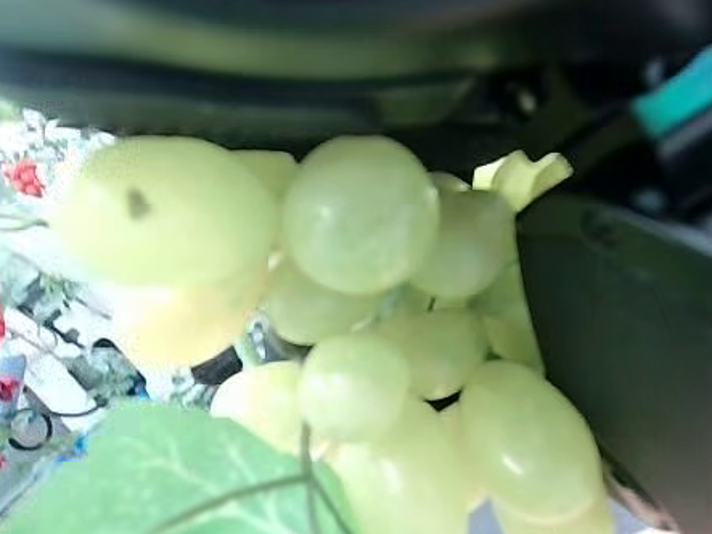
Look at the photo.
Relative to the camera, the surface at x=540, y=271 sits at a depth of 75 mm.
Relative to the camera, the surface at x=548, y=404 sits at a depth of 78 mm.
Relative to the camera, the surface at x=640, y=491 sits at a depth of 75 mm.
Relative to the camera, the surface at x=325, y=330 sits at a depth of 84 mm.
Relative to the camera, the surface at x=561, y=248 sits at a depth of 70 mm.
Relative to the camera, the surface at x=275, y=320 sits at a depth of 84 mm.
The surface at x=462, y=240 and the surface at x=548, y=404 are 29 mm apart.
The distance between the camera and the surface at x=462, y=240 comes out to 80 mm.
